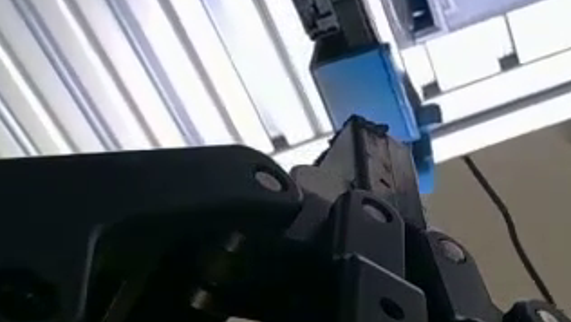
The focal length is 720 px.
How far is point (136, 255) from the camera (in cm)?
9.5
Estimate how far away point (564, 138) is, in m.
1.271
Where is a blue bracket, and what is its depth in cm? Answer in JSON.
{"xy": [360, 84], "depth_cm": 17.3}
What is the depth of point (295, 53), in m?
0.335
